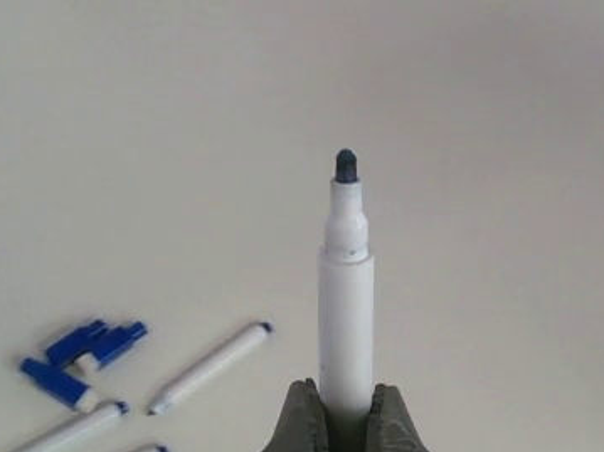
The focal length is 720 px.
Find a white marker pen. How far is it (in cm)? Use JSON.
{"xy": [244, 341], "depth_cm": 41.3}
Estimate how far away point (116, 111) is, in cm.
44.7
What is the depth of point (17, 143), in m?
0.416
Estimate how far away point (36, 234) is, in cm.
39.9
